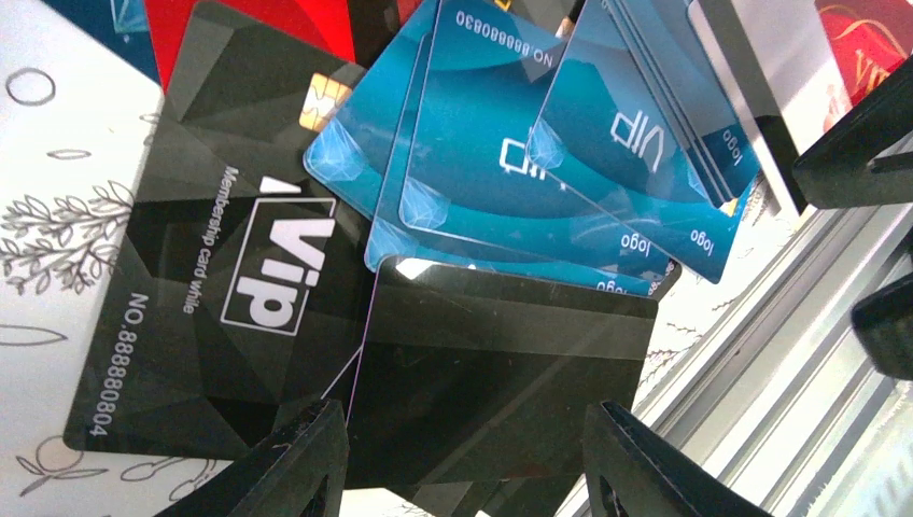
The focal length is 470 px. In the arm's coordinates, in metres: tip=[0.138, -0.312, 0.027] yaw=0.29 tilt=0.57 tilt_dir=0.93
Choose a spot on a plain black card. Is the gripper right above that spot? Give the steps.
Plain black card: pixel (496, 367)
Where the gripper would land: (435, 396)
Error right in the image ≈ 0.016 m
Error up in the image ≈ 0.005 m
Image right, in the arm's axes = (cos(yaw), sin(yaw)) = (cos(0.29), sin(0.29)) = (0.958, 0.286)
Image up, in the arm's axes = (-sin(yaw), cos(yaw)) = (-0.286, 0.958)
Move = error right × image right + error up × image up = 0.016 × (0.958, 0.286) + 0.005 × (-0.286, 0.958) = (0.014, 0.009) m
Goal = tip + move = (0.138, -0.312) + (0.014, 0.009) = (0.152, -0.303) m
Distance to move = √(0.014² + 0.009²) = 0.017 m
Lined up (within 0.02 m)? 0.017 < 0.02, so yes
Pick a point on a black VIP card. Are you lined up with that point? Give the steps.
Black VIP card: pixel (215, 292)
Where the gripper would land: (435, 396)
Error right in the image ≈ -0.045 m
Error up in the image ≈ 0.029 m
Image right, in the arm's axes = (cos(yaw), sin(yaw)) = (cos(0.29), sin(0.29)) = (0.958, 0.286)
Image up, in the arm's axes = (-sin(yaw), cos(yaw)) = (-0.286, 0.958)
Move = error right × image right + error up × image up = -0.045 × (0.958, 0.286) + 0.029 × (-0.286, 0.958) = (-0.051, 0.015) m
Goal = tip + move = (0.138, -0.312) + (-0.051, 0.015) = (0.087, -0.297) m
Distance to move = √((-0.051)² + 0.015²) = 0.053 m
Lined up (within 0.02 m)? 0.053 ≥ 0.02, so no
